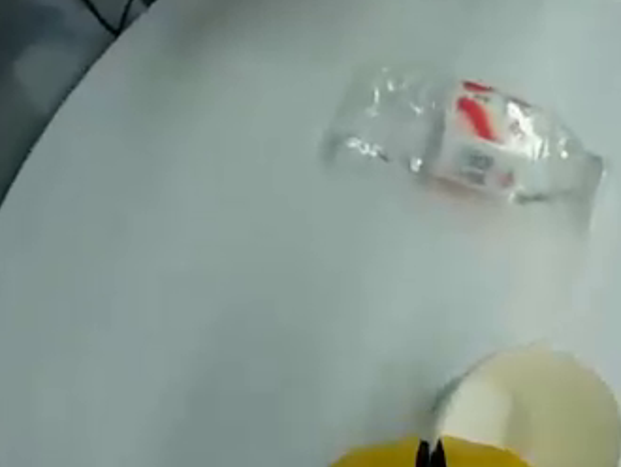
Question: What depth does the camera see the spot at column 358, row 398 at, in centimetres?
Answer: 19.3 centimetres

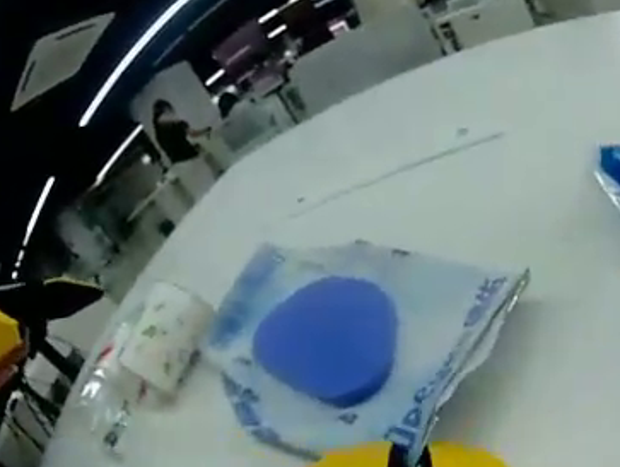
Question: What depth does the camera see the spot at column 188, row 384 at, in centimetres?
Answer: 27.0 centimetres

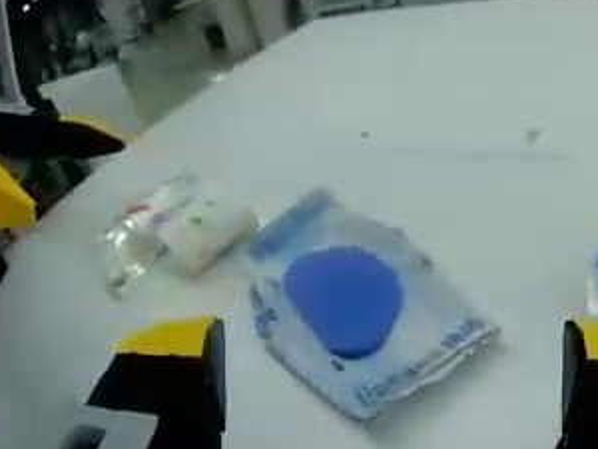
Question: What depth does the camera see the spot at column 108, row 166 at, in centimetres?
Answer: 73.2 centimetres

